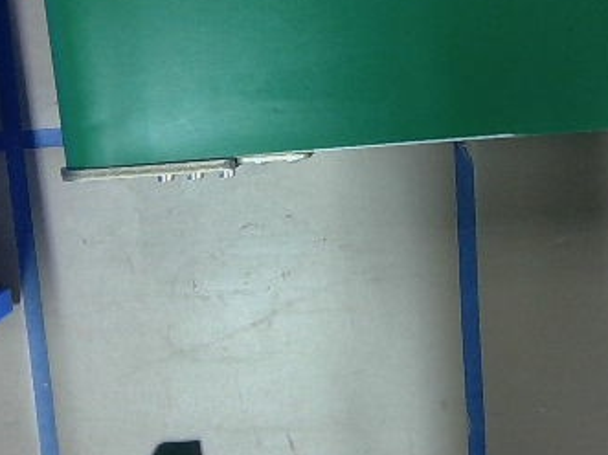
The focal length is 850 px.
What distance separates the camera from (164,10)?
0.383 m

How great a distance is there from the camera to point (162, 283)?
0.484 metres

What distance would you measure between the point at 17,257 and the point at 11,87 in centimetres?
9.3

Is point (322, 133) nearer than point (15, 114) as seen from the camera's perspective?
Yes

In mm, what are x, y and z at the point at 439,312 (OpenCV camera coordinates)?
(75, 47, 472)

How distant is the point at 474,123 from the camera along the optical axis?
1.238 feet

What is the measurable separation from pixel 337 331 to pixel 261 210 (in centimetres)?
7.9

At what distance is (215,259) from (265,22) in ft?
0.492

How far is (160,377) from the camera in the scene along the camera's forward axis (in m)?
0.496

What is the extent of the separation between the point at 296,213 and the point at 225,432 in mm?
132

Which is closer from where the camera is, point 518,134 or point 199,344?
point 518,134

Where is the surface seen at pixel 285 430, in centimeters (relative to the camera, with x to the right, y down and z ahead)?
(-0.9, 11.4, 49.6)

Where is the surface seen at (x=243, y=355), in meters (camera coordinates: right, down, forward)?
(-0.033, 0.070, 0.489)

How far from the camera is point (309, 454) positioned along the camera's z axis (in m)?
0.498

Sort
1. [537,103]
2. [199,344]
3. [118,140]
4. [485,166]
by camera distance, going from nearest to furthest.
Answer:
[537,103] → [118,140] → [485,166] → [199,344]

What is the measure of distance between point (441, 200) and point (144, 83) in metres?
0.168

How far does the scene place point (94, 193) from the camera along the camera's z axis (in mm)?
476

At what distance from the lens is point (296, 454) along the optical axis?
1.636ft

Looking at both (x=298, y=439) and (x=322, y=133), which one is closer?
(x=322, y=133)

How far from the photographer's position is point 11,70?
0.466 metres

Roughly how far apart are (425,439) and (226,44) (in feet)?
0.820

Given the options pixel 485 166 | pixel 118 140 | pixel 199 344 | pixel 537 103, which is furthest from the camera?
pixel 199 344

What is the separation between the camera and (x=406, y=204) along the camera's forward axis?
0.460 m
